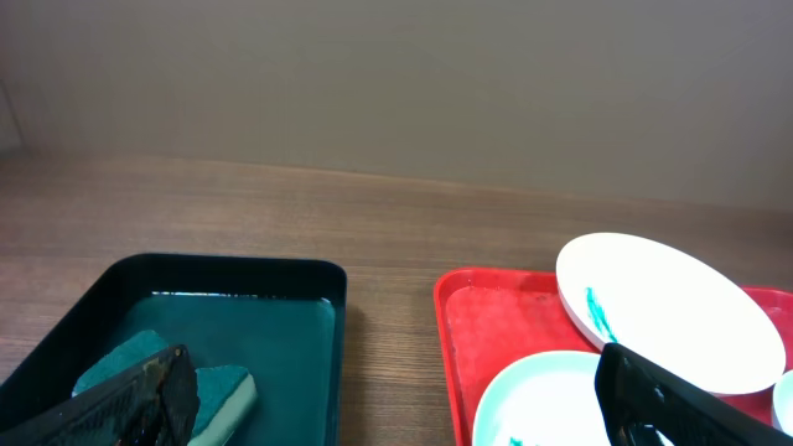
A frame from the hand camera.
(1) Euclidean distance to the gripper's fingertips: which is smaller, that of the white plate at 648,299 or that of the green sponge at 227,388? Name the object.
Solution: the green sponge
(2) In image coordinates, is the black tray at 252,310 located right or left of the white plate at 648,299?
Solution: left
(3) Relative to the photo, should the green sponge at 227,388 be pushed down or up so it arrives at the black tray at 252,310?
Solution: up
